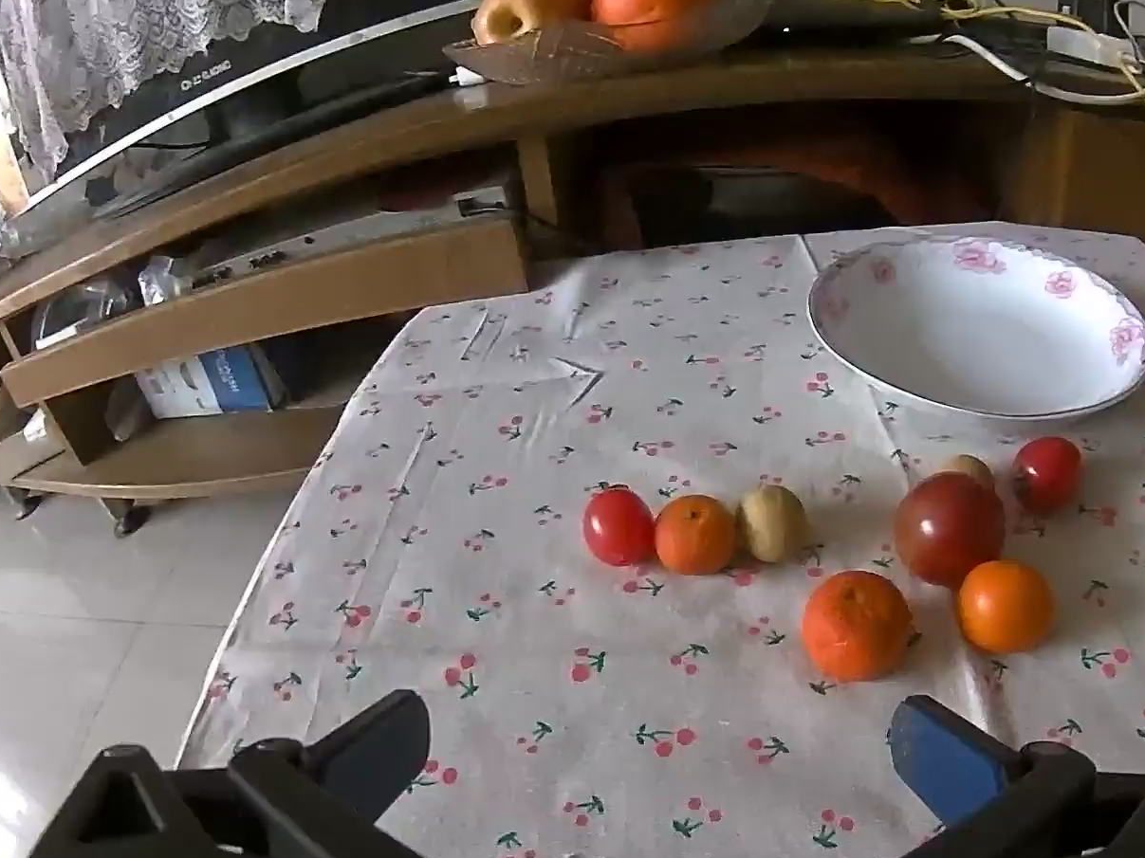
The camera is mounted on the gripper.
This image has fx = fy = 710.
- Robot gripper fingers open to 3 inches: is the small red tomato @ (618,524) too wide to fit between them? Format: JSON
- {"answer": false}
- Tell me whether the white flowered plate @ (967,328) needs to go down or up in the image to reach the small red tomato @ (618,524). Format: JSON
- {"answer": "down"}
- Given the location of the small red tomato @ (618,524), what camera-frame translation (left/right, up/down, forward/back) would bring the dark red round fruit @ (951,520) to it? Report lengths in inches. Positive means left and up and forward. Format: JSON
- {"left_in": 4.6, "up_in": 0.0, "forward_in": 1.5}
- Horizontally in the photo, is the path from the white flowered plate @ (967,328) to the small red tomato @ (618,524) to the right or to the left? Format: JSON
- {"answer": "left"}
